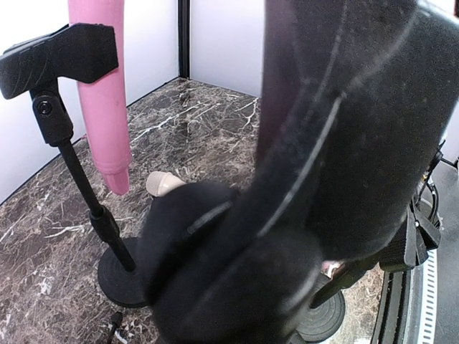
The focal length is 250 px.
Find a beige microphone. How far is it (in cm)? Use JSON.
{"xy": [160, 182], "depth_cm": 39.0}
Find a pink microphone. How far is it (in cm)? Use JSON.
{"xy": [102, 98], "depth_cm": 13.5}
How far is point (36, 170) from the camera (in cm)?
47.1
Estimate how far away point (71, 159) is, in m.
0.164
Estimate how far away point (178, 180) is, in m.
0.404
